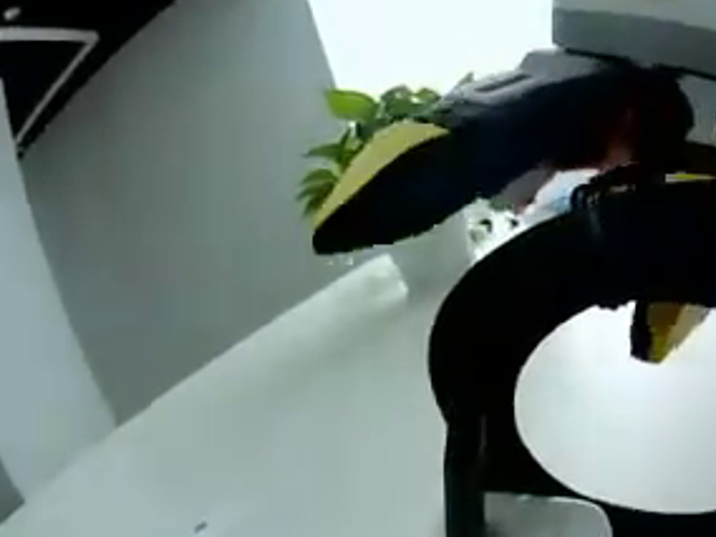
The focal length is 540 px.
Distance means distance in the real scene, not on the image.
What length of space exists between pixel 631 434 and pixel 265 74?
2.449 meters

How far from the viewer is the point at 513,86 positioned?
0.557 ft

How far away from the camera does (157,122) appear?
2622 mm

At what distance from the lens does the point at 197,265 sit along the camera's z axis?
2718 mm

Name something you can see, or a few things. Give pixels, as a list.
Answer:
- potted plant (361, 137)

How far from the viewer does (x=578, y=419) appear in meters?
0.266

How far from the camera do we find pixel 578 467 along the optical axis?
0.729 ft

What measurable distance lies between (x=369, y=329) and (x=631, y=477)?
1.772 feet

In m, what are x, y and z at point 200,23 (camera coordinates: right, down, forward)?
(-0.857, -1.236, 2.444)

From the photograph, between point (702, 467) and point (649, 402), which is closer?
point (702, 467)

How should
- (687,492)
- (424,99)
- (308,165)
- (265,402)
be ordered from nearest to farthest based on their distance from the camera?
(687,492) → (265,402) → (424,99) → (308,165)

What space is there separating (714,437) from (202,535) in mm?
319

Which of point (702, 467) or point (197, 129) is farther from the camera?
point (197, 129)

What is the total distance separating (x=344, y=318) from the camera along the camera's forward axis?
0.891 metres

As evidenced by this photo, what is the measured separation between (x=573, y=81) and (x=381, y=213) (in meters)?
0.087

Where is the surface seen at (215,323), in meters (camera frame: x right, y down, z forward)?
(-0.765, 0.268, 2.777)

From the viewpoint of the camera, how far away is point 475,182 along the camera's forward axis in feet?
0.502

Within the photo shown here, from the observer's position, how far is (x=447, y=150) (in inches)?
5.77
